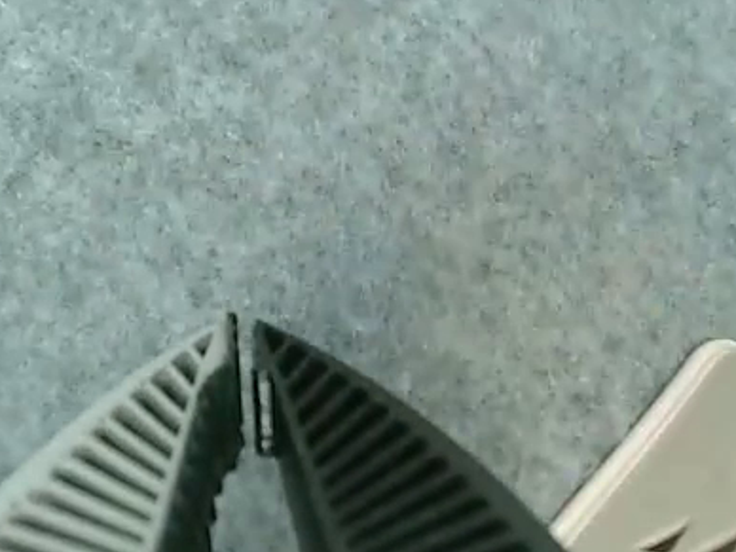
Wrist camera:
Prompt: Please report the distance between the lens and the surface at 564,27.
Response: Approx. 26.3 centimeters

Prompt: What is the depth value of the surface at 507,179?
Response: Approx. 23.9 centimeters

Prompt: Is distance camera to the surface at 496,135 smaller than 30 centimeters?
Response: Yes

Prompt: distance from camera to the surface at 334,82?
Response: Approx. 22.3 centimeters

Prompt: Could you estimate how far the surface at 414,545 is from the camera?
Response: Approx. 8.7 centimeters

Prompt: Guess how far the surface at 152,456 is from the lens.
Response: Approx. 10.0 centimeters

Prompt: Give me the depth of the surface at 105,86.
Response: Approx. 19.7 centimeters

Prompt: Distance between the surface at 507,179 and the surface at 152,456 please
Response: Approx. 16.0 centimeters

